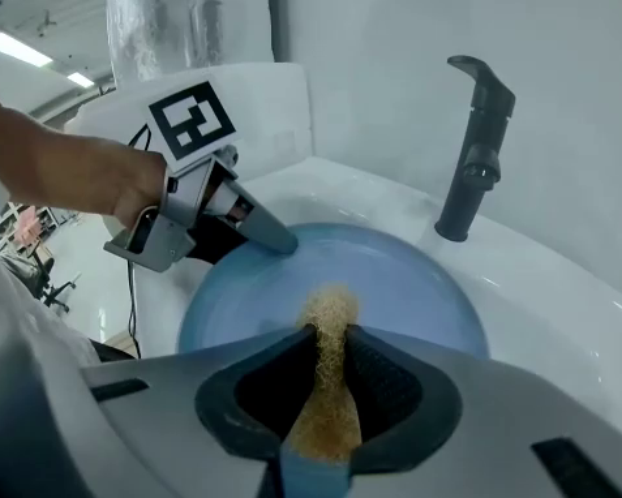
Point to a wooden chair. Not visible.
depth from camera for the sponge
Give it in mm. 104
